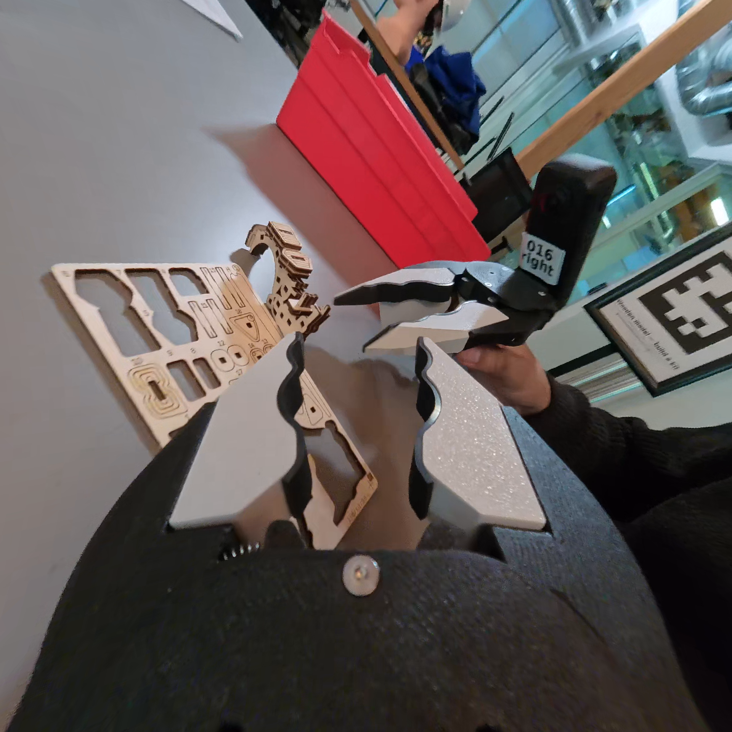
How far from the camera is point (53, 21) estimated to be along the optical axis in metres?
0.180

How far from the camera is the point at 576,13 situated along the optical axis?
155.38 inches

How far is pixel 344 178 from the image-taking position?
35.8cm

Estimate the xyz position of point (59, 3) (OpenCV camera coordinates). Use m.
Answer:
(-0.190, -0.224, 0.190)

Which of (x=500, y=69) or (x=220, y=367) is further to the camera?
(x=500, y=69)

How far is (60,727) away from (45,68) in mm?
269

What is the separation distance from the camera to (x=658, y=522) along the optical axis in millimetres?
257

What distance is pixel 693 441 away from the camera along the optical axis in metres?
0.312

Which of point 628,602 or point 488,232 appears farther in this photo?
point 488,232

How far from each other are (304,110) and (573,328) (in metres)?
3.123

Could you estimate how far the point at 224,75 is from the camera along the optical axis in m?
0.307

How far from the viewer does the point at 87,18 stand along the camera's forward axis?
20.2cm

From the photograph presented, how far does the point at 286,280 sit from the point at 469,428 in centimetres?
14.4

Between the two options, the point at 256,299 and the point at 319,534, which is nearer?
the point at 319,534

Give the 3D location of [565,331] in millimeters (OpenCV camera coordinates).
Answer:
(1834, -317, 2822)

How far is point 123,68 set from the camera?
0.205 m

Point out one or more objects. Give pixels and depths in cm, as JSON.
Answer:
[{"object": "flat laser-cut wooden sheet", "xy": [158, 325], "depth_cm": 14.3}, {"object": "red bin", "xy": [376, 158], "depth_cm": 33.5}, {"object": "framed black-and-white marker sign", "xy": [673, 317], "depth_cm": 64.9}, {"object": "partly built wooden model", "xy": [289, 277], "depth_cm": 18.2}]

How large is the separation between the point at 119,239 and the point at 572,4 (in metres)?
6.507
